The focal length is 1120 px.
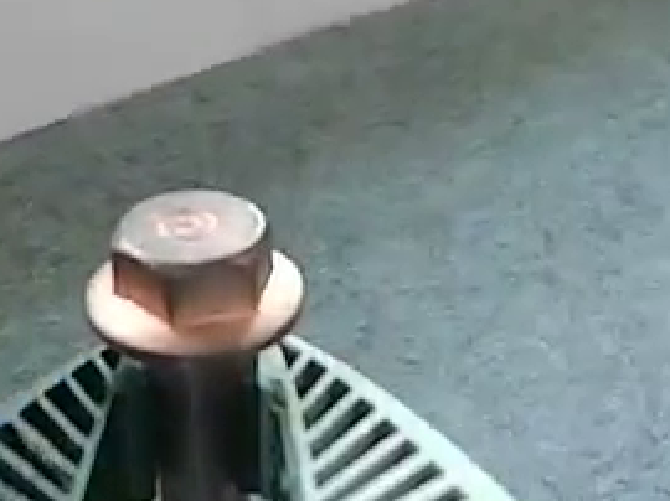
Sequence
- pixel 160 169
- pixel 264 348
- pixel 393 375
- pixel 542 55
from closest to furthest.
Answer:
pixel 264 348 → pixel 393 375 → pixel 160 169 → pixel 542 55

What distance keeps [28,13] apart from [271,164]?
0.131 metres

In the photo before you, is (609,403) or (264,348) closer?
(264,348)

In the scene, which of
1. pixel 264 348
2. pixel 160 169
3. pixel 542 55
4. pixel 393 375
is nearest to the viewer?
pixel 264 348

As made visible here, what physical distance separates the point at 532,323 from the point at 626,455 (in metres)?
0.069

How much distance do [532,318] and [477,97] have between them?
0.176 meters

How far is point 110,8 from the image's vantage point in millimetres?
506

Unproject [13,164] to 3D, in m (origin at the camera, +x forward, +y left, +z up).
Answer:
(0.506, 0.149, 0.039)

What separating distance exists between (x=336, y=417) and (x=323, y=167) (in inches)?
16.52

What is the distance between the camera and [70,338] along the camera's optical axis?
417 millimetres

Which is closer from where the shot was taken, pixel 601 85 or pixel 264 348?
pixel 264 348

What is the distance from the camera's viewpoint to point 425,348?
0.430 metres

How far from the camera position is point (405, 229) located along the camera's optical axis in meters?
0.490

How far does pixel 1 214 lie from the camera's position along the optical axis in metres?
0.475

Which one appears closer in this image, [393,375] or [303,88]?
[393,375]

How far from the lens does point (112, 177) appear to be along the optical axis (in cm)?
50.4

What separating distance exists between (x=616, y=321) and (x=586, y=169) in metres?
0.109

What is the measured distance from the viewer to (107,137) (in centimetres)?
53.1

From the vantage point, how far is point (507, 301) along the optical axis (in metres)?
0.458

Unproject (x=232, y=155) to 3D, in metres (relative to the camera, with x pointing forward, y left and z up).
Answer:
(0.528, 0.049, 0.045)

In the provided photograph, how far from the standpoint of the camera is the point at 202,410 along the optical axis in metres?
0.117

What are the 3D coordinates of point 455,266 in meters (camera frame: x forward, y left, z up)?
(0.472, -0.050, -0.006)

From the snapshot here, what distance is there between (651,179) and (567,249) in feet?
0.256
